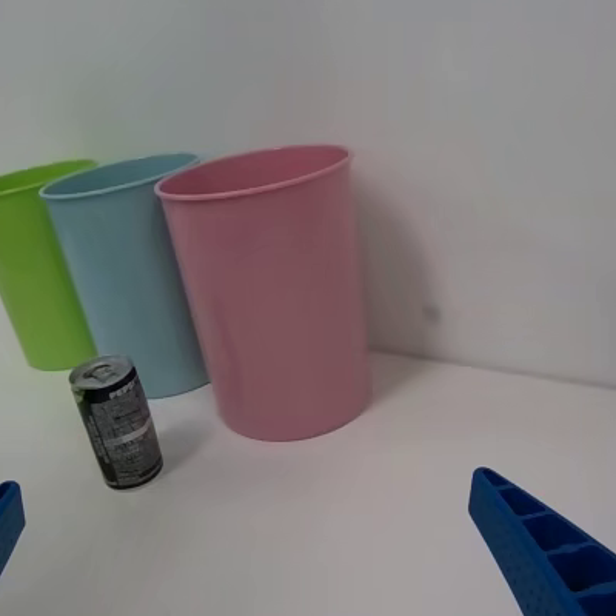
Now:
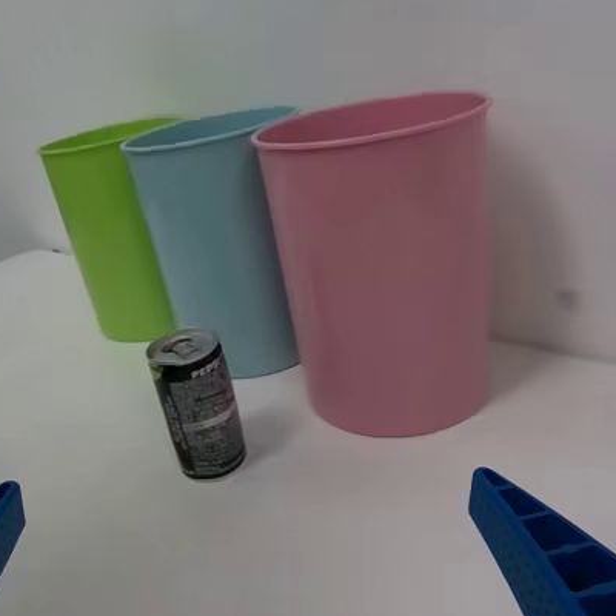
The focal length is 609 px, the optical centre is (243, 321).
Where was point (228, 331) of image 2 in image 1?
[141, 356]
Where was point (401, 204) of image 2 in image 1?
[280, 243]
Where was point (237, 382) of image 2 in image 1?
[152, 401]
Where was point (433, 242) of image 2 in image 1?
[310, 273]
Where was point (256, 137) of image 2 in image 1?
[159, 188]
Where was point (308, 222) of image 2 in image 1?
[205, 260]
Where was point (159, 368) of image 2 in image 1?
[81, 392]
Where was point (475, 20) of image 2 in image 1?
[339, 86]
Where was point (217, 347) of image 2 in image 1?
[132, 370]
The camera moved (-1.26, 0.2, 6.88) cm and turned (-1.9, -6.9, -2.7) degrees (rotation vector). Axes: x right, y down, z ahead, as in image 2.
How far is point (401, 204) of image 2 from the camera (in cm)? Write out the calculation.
In image 1: (280, 243)
Lens distortion: small
Corrected for the turn = (280, 243) rotated by (1.9, 6.9, 2.7) degrees = (359, 225)
Parallax in x = 359 - 401 = -42 px
Pixels from centre = 359 - 243 = 116 px
Depth = (focal length × move right - pixels from centre × move ahead) / parallax = (609 × (-1.26) - 116 × 6.88) / (-42) = (-767.34 - 798.08) / (-42) = -1565.42 / (-42) = 37.3 cm
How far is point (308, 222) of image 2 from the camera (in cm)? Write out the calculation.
In image 1: (205, 260)
Lens distortion: small
Corrected for the turn = (205, 260) rotated by (1.9, 6.9, 2.7) degrees = (282, 240)
Parallax in x = 282 - 308 = -26 px
Pixels from centre = 282 - 243 = 39 px
Depth = (focal length × move right - pixels from centre × move ahead) / parallax = (609 × (-1.26) - 39 × 6.88) / (-26) = (-767.34 - 268.32) / (-26) = -1035.66 / (-26) = 39.8 cm
